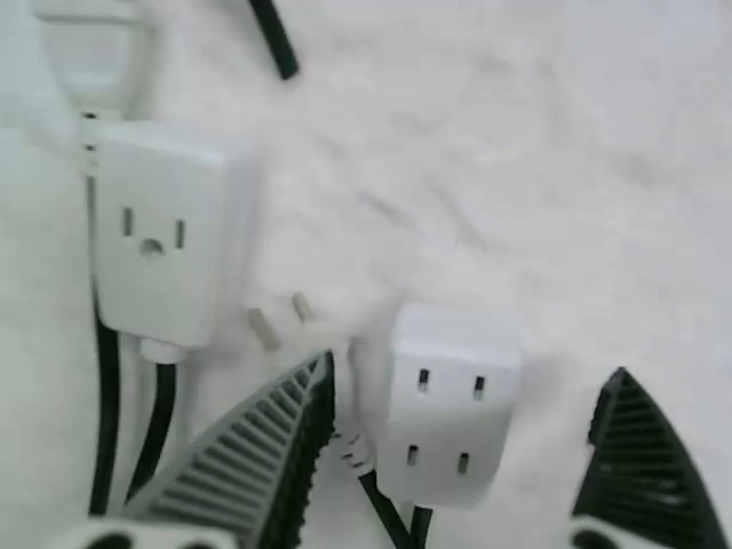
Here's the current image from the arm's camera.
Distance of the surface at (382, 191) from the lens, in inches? From the viewpoint of this photo, the surface at (382, 191) is 4.9 inches away.
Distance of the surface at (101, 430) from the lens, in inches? From the viewpoint of this photo, the surface at (101, 430) is 5.9 inches away.
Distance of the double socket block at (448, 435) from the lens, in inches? From the viewpoint of this photo, the double socket block at (448, 435) is 4.7 inches away.
